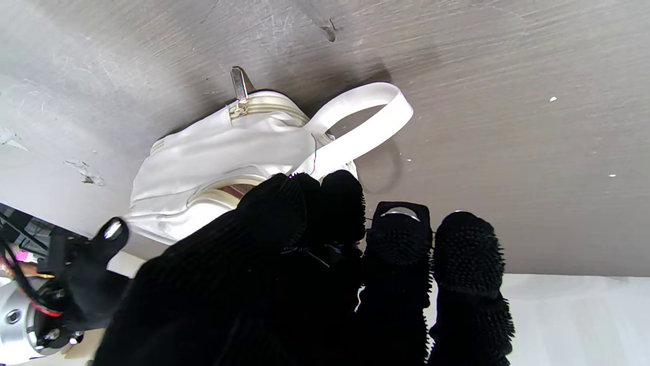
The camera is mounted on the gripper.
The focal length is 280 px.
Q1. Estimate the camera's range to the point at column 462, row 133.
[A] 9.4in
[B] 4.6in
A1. A

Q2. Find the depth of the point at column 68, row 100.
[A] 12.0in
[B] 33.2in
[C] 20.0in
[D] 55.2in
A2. A

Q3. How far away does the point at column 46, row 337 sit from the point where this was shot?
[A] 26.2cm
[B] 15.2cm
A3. A

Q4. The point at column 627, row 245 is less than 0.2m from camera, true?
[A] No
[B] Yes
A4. A

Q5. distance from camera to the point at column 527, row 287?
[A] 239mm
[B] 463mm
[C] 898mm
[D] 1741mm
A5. B

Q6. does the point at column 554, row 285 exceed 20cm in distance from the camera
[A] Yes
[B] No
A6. A

